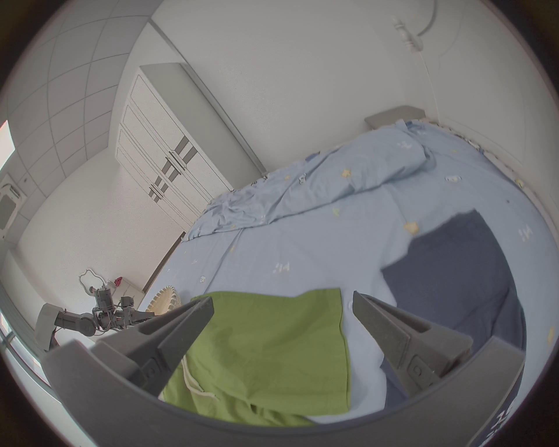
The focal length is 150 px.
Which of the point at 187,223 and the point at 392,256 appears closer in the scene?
the point at 392,256

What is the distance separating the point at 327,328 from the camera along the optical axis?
0.23m

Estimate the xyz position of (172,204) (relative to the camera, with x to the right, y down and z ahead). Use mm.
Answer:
(-1457, -266, 1800)

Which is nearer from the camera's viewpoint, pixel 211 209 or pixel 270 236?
pixel 270 236

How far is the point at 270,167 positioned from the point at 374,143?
51.66 inches

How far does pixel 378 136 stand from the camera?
467mm

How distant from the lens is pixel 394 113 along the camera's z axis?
0.77 meters

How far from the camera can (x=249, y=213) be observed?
69.4cm

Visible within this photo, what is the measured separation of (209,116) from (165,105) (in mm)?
446

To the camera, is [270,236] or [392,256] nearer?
[392,256]

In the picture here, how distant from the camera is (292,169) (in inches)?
27.97

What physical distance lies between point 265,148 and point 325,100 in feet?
2.48

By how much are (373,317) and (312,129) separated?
1487 millimetres

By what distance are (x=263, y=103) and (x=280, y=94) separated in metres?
0.18

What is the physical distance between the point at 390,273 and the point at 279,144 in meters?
1.49

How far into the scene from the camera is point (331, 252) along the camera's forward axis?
1.151 feet

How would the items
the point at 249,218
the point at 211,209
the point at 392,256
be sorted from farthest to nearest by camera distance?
the point at 211,209 > the point at 249,218 > the point at 392,256

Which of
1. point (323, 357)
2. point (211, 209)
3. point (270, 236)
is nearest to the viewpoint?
point (323, 357)

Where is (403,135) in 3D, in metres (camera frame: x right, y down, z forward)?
(0.451, -0.319, 0.393)

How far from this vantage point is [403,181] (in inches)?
14.21

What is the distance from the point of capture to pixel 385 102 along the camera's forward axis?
845mm

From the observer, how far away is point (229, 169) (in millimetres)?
1322

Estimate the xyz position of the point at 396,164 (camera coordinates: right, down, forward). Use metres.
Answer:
(0.351, -0.177, 0.361)
